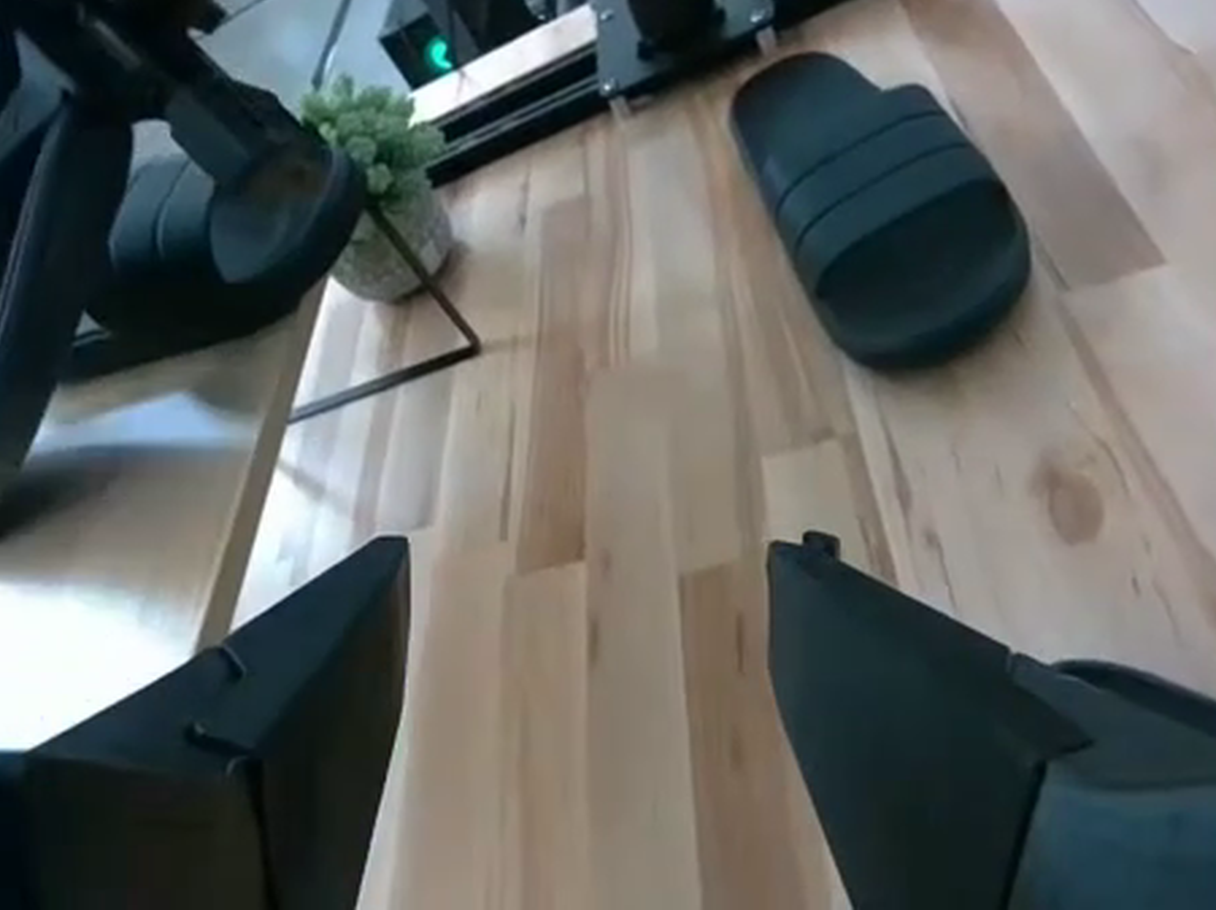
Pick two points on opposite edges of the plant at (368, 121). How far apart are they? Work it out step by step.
Real size ≈ 9.1 cm
Opposite edges: (334, 82), (426, 188)
Size in pixels = √((426 - 334)² + (188 - 82)²) = 140 px
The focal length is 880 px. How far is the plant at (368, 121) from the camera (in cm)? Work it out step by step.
Distance = focal length · real size / size in pixels = 880 · 9.1 / 140 = 57.2 cm
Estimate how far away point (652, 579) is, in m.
0.402
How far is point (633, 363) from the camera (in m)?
0.492
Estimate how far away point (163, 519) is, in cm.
35.4
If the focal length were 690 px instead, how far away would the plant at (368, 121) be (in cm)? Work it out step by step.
Distance = focal length · real size / size in pixels = 690 · 9.1 / 140 = 44.9 cm
